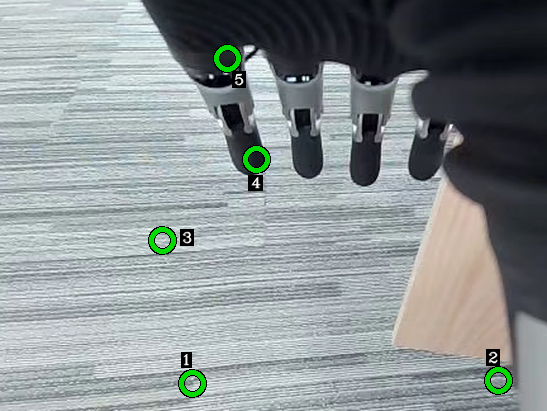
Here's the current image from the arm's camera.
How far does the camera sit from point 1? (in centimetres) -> 48.3 cm
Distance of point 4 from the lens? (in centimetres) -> 16.7 cm
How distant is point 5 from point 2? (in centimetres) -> 52.1 cm
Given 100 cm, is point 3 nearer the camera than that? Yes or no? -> yes
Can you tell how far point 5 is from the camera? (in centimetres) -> 10.5 cm
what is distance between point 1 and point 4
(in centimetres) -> 40.8 cm
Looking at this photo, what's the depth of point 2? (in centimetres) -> 45.2 cm
